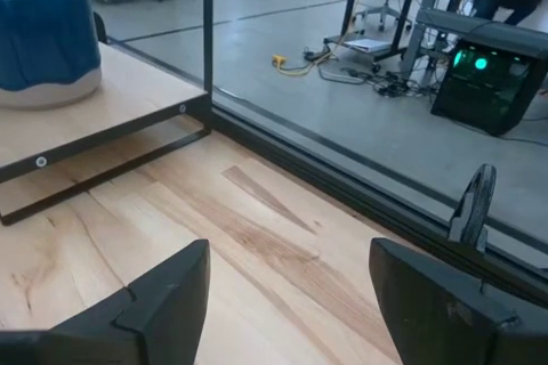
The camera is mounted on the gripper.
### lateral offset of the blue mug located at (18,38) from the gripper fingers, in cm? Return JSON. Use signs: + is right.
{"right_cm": -18.7}

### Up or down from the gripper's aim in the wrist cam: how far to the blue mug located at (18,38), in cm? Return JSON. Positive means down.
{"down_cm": -6.4}

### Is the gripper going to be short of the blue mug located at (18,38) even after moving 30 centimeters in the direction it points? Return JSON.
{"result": false}

